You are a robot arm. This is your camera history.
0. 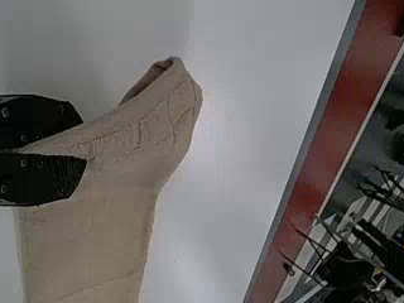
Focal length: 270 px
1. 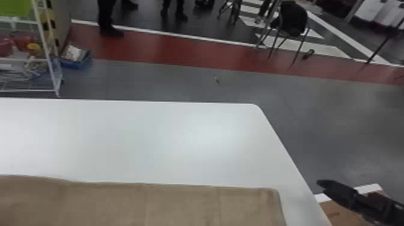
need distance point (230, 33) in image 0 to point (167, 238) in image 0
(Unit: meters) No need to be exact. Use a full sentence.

A straight line from point (230, 33) in image 0 to point (167, 238) in image 0 would be 0.34 m long.

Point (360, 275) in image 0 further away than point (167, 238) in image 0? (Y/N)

Y

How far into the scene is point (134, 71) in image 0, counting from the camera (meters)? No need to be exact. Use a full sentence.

From where the picture was taken, point (134, 71) in image 0 is about 0.28 m away.

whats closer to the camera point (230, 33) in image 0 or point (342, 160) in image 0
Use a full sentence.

Between point (342, 160) in image 0 and point (230, 33) in image 0, the nearer to the camera turns out to be point (230, 33) in image 0.

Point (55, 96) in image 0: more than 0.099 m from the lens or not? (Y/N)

Y

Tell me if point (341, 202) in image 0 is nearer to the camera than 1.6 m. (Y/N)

N

